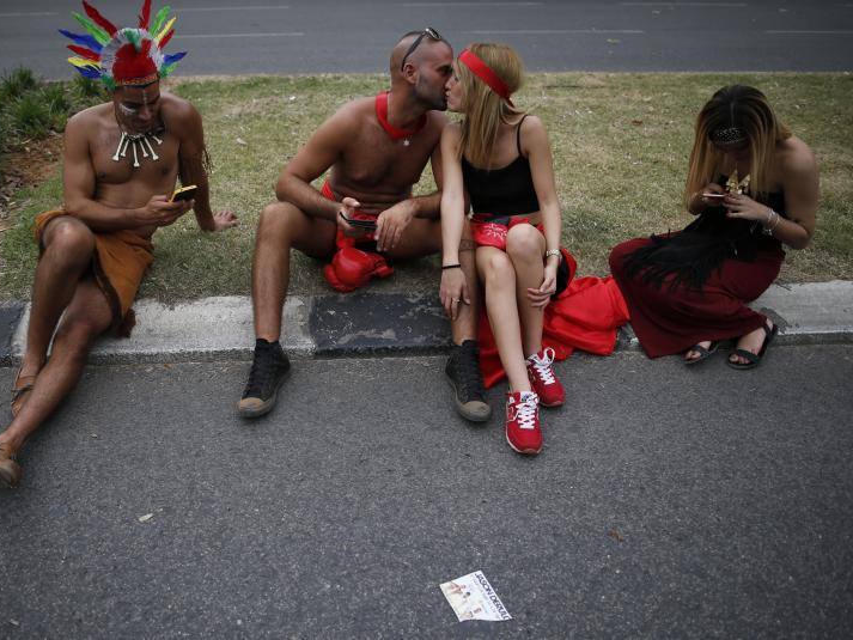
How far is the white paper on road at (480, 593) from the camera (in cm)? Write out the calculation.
Opposite edges: (471, 572), (500, 621)
Actual span ≈ 17.8 cm
Apparent span = √((500 − 471)² + (621 − 572)²) = 57 px
Focal length ≈ 670 px
Distance from the camera = focal length × actual span / apparent span = 670 × 17.8 / 57 = 209.2 cm
